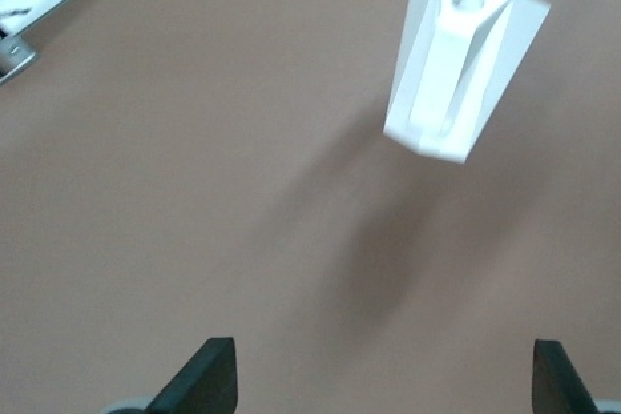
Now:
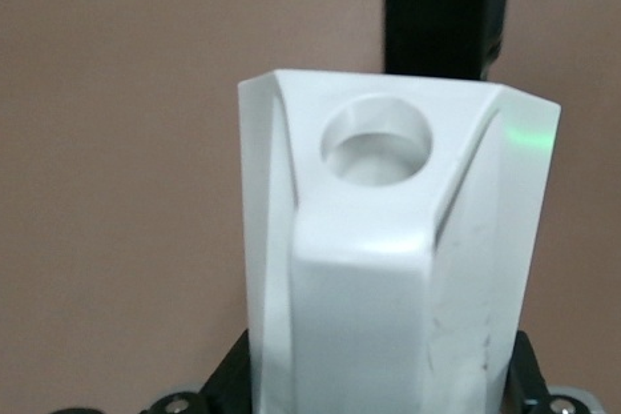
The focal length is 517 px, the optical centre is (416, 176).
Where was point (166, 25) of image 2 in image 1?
[278, 49]
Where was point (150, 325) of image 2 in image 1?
[215, 272]
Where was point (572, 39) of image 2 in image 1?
[591, 125]
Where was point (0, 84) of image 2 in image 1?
[150, 67]
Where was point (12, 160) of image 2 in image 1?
[145, 124]
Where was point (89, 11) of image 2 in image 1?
[225, 26]
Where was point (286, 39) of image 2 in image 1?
[365, 78]
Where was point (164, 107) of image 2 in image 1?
[262, 109]
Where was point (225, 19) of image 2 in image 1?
[323, 53]
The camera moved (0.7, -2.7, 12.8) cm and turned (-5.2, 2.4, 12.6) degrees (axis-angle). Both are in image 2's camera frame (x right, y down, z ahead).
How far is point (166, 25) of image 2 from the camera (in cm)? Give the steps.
Match in image 1: (278, 49)
Lens distortion: small
Corrected for the turn = (278, 49) rotated by (5.2, -2.4, -12.6) degrees = (220, 34)
Disparity in x = 220 - 166 = 54 px
Pixels from centre = 220 - 416 = -196 px
Depth = (focal length · move right - pixels from centre · move ahead) / disparity = (517 · 0.7 - (-196) · 12.8) / 54 = (361.9 - (-2508.8)) / 54 = 2870.7 / 54 = 53.2 cm
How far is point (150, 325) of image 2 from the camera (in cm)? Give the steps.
Match in image 1: (215, 272)
Lens distortion: small
Corrected for the turn = (215, 272) rotated by (5.2, -2.4, -12.6) degrees = (214, 269)
Disparity in x = 214 - 150 = 64 px
Pixels from centre = 214 - 416 = -202 px
Depth = (focal length · move right - pixels from centre · move ahead) / disparity = (517 · 0.7 - (-202) · 12.8) / 64 = (361.9 - (-2585.6)) / 64 = 2947.5 / 64 = 46.1 cm
